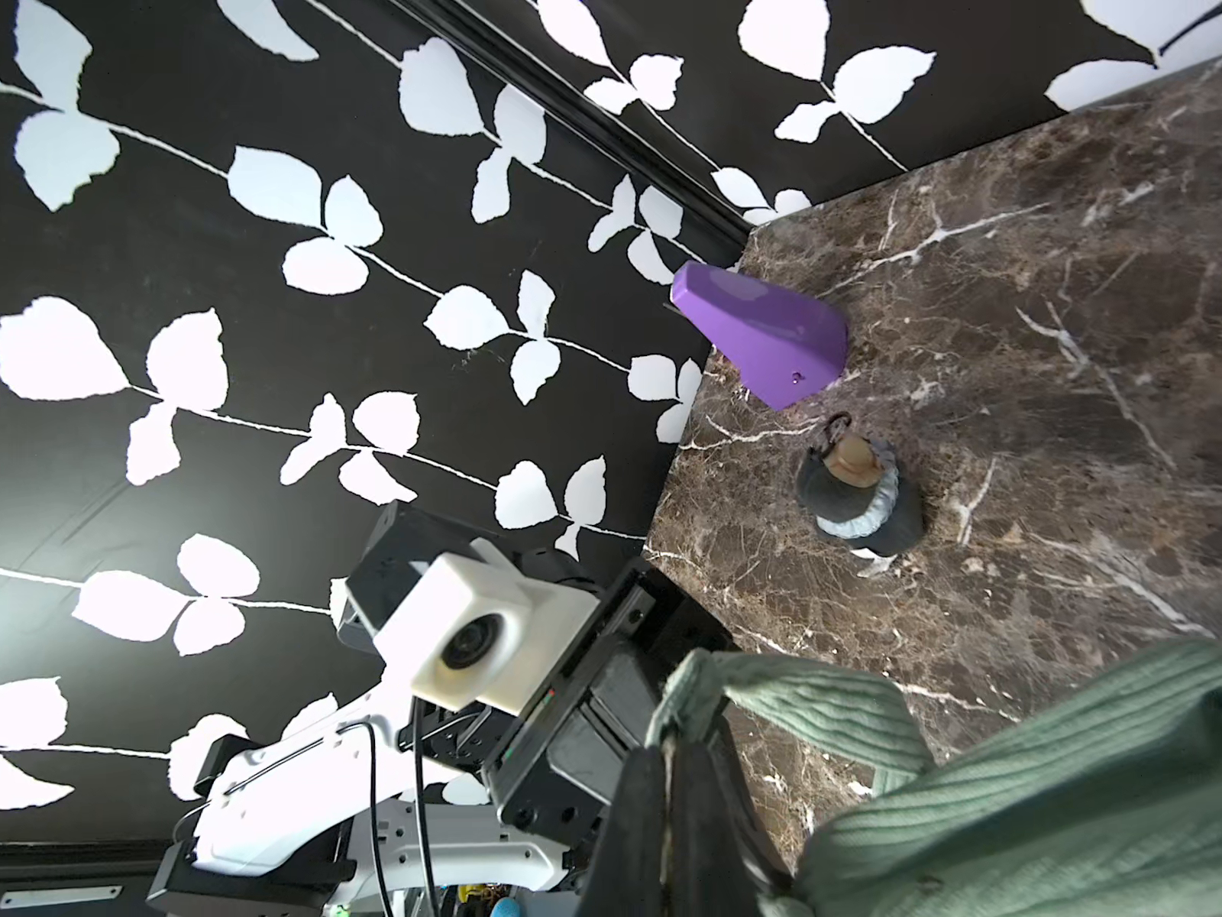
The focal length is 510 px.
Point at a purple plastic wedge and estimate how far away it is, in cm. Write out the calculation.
Position in the image: (777, 332)
Endpoints: (721, 269), (824, 387)
Size in pixels = √((824 - 721)² + (387 - 269)²) = 157 px
Real size ≈ 17.0 cm
Distance from the camera = focal length · real size / size in pixels = 510 · 17.0 / 157 = 55.2 cm
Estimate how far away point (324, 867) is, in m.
0.37
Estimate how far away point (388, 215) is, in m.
0.64
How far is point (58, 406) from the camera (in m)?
0.54
